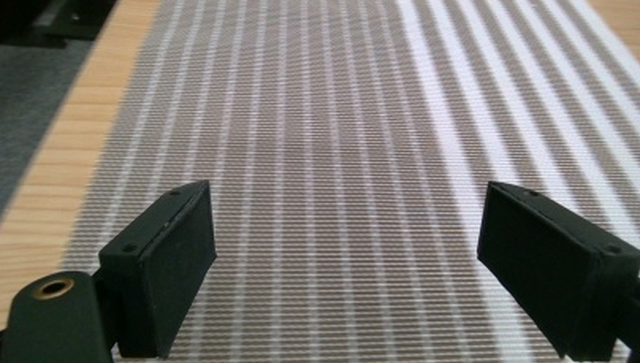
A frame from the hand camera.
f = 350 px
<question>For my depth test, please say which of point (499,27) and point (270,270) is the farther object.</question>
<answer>I'd go with point (499,27).</answer>
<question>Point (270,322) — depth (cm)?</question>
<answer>Depth: 11.6 cm.</answer>
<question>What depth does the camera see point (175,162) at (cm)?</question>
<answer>14.6 cm from the camera.</answer>
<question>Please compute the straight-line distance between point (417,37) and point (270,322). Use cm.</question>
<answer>Roughly 18.5 cm.</answer>
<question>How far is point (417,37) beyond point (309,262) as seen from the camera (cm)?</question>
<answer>The gap is 8.4 cm.</answer>
